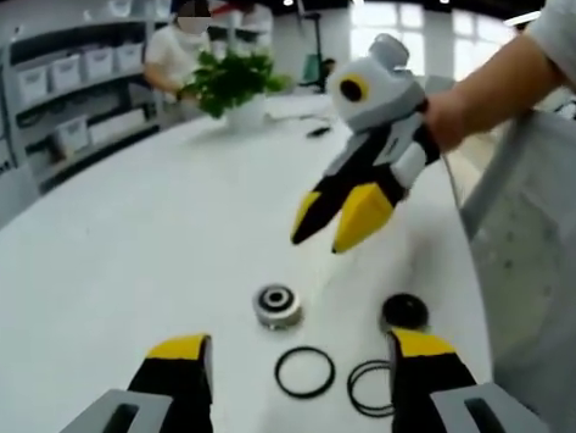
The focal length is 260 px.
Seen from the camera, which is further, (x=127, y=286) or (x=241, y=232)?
(x=241, y=232)

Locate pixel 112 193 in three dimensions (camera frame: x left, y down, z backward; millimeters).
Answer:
(424, -55, -521)

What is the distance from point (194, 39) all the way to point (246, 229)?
148.0 centimetres

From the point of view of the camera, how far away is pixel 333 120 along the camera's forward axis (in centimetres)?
89.6

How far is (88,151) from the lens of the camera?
1.609 m

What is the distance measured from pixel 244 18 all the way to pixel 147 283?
4.116 m

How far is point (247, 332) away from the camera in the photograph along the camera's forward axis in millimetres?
205

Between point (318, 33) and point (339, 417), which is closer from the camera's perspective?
point (339, 417)

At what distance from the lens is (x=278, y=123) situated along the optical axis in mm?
907

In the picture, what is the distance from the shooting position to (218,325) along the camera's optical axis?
21.3 centimetres

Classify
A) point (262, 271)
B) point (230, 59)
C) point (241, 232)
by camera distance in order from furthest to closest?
point (230, 59)
point (241, 232)
point (262, 271)

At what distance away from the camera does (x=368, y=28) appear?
3.589 m

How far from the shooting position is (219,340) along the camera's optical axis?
198 millimetres

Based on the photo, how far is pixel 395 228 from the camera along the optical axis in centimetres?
31.0

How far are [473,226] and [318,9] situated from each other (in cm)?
518.6

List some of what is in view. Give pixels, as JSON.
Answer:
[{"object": "ring", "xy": [303, 373]}]

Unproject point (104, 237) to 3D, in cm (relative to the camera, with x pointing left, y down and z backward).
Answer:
(31.0, 3.5, -35.6)

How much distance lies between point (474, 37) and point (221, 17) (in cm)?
421.0
